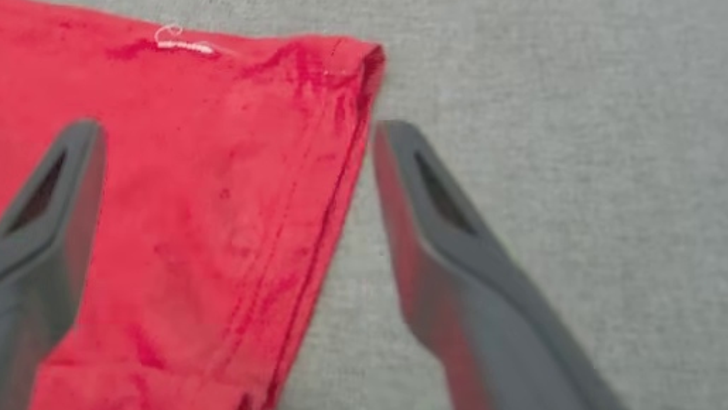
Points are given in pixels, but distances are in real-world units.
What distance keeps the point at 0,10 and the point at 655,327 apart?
28.2cm

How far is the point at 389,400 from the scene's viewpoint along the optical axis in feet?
0.682

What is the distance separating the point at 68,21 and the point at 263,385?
18.0 centimetres

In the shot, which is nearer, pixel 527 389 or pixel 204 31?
pixel 527 389

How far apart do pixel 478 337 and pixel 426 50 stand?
0.679 ft

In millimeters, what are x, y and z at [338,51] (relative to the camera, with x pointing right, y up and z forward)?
(-9, 60, 267)

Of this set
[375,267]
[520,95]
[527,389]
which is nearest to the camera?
[527,389]

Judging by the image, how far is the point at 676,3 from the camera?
0.943 feet

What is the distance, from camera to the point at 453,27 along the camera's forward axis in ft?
0.921

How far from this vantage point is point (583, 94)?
10.30 inches

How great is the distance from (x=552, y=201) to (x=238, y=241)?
10.1 cm

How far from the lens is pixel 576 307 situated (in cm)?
22.1

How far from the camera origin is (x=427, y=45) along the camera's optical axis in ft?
0.903

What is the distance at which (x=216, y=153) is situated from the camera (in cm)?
24.4

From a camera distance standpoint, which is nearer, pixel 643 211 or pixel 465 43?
pixel 643 211

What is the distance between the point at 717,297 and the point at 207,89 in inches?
6.99

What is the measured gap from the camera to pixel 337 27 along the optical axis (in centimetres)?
28.2

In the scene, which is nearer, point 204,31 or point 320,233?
point 320,233

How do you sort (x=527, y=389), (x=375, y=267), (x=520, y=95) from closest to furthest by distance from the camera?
1. (x=527, y=389)
2. (x=375, y=267)
3. (x=520, y=95)

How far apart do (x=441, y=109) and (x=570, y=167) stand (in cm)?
4.6

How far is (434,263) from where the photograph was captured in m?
0.089

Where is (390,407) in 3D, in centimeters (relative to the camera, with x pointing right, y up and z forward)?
(0.6, -5.5, 20.7)

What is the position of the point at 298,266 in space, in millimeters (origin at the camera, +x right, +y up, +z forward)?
(-21, -19, 224)
